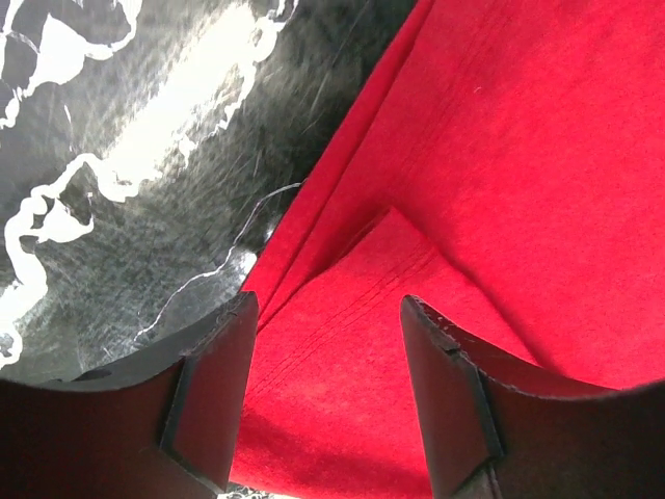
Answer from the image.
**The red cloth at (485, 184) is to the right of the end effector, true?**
Yep.

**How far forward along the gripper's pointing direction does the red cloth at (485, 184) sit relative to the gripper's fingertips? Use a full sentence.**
Along the tool axis, the red cloth at (485, 184) sits beyond the tool tip by 3.8 cm.

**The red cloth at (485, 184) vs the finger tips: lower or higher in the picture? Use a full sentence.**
The red cloth at (485, 184) is higher in the picture.

